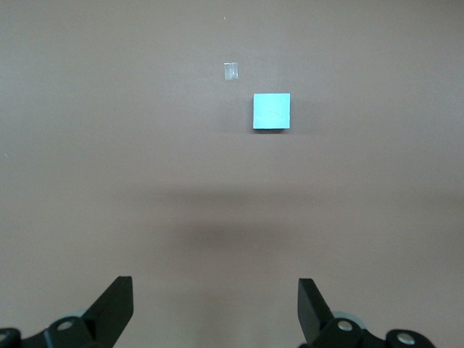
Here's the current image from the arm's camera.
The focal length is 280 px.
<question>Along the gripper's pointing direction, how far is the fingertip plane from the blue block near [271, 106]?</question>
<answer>34.1cm</answer>
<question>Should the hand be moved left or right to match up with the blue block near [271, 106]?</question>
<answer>right</answer>
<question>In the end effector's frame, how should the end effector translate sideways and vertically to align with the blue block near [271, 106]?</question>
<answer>7.5cm right, then 15.5cm up</answer>
